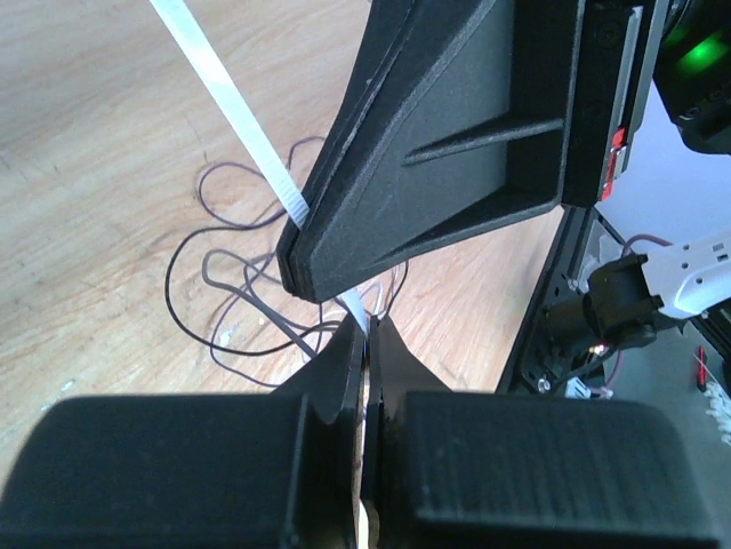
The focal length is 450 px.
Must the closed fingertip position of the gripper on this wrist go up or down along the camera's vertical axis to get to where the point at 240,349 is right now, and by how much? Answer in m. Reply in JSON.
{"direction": "down", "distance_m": 0.041}

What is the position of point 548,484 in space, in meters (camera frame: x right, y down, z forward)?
(0.012, 0.014, 0.030)

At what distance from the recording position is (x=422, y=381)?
0.287 feet

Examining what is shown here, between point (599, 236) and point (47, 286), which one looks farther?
point (599, 236)

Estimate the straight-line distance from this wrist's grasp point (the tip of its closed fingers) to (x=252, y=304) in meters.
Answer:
0.245

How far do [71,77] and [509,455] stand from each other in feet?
1.512

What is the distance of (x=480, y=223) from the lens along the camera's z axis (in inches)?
4.60

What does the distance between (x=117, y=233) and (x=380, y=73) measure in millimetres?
312

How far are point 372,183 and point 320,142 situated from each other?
0.418 meters

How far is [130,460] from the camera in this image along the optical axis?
3.1 centimetres

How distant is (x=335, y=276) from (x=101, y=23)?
1.471 feet

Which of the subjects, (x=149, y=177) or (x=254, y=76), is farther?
(x=254, y=76)

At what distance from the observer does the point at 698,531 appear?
1.12 inches

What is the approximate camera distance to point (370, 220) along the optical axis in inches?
3.91

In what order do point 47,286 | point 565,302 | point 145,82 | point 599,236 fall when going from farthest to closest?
1. point 599,236
2. point 565,302
3. point 145,82
4. point 47,286

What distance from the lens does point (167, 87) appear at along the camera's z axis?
41.5 cm

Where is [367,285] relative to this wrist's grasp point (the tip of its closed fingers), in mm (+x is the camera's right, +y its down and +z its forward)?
(7, -8, 299)

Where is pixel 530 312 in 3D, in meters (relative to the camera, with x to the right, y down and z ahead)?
(0.208, 0.047, 0.563)

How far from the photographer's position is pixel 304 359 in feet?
1.255

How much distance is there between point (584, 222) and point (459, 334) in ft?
1.263

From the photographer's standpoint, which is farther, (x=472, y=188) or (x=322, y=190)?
(x=472, y=188)

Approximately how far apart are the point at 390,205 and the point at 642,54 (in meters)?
0.075

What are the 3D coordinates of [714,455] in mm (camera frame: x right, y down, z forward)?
(519, 268, 659)

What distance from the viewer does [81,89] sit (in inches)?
14.55

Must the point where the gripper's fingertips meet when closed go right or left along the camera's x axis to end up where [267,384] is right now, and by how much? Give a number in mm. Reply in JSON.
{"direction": "left", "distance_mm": 72}

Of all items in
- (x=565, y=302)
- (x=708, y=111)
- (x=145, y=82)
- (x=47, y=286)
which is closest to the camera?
(x=708, y=111)

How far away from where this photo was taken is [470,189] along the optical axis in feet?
0.396
